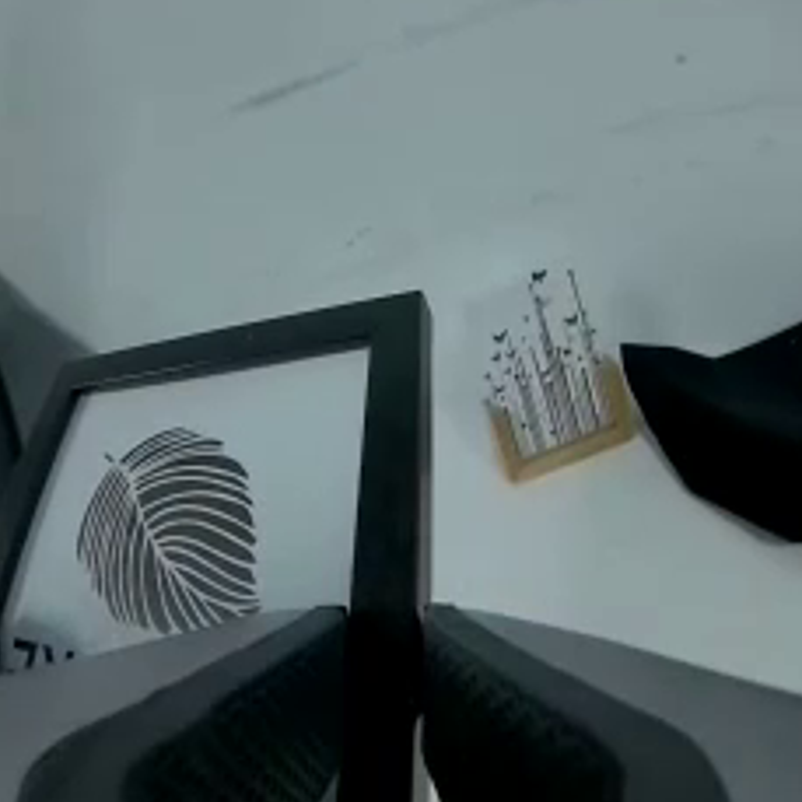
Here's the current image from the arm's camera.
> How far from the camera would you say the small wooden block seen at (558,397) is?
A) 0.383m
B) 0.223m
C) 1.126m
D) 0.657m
A)
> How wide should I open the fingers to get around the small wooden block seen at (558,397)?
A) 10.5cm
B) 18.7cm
A)
